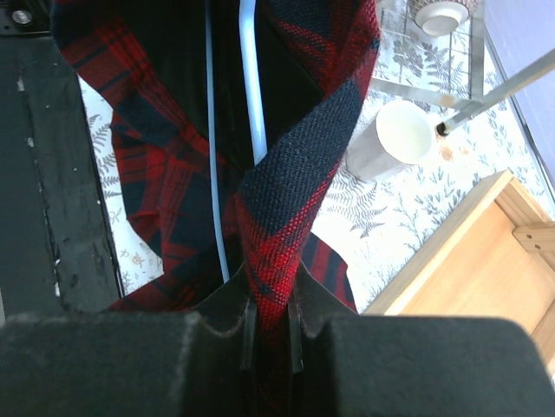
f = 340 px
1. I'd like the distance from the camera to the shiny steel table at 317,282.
I don't see a shiny steel table.
2. Point to the plaid shirt.
286,200
